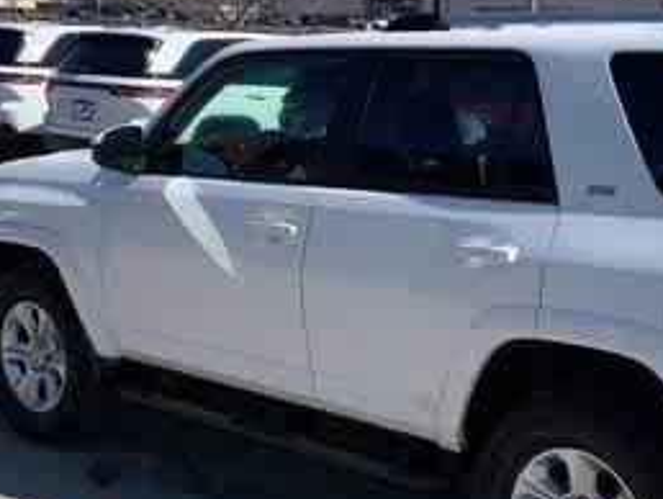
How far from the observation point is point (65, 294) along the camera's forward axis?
5.47 m

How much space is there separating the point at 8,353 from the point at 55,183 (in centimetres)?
83

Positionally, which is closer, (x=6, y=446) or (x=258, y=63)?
(x=258, y=63)

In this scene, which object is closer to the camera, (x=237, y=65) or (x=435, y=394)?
(x=435, y=394)

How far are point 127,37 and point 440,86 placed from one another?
30.0ft

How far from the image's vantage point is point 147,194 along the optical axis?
4977 millimetres

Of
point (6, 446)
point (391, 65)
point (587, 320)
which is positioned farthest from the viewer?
point (6, 446)

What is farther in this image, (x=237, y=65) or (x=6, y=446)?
(x=6, y=446)

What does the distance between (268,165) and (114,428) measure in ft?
6.26

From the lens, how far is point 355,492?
5106mm

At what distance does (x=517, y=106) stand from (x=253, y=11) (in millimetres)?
22760

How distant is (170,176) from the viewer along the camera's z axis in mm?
4947

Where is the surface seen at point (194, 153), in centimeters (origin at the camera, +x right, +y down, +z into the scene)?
(-52, -37, 491)

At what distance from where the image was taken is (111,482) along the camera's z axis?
5.21 metres

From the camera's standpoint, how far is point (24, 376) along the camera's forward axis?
5713mm

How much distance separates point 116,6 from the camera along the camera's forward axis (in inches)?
1822

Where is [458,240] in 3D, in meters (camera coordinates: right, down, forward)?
(0.39, -0.03, 3.79)

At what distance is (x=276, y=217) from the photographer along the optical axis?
441cm

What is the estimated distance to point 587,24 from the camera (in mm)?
4337

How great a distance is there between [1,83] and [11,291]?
877 cm

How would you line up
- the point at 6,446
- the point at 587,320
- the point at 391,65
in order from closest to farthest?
the point at 587,320
the point at 391,65
the point at 6,446

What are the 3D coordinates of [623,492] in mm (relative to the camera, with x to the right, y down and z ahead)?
(838, 700, 3483)

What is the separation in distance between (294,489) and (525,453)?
5.48 feet
